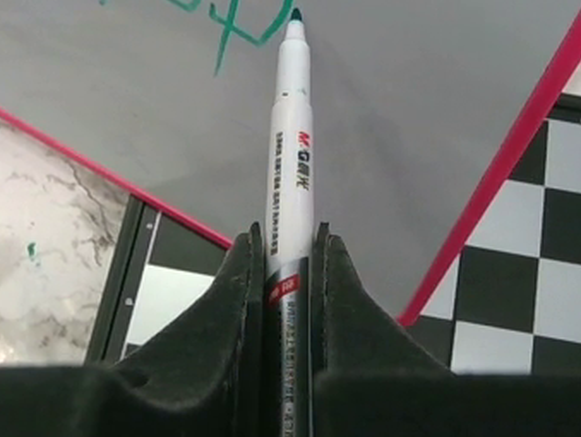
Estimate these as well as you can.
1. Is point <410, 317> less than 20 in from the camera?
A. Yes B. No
A.
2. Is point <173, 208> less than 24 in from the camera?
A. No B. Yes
B.
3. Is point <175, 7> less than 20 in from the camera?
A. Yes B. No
A.
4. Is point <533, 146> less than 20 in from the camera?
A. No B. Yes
B.
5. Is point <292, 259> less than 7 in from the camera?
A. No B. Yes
B.
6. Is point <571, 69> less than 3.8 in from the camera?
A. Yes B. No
B.
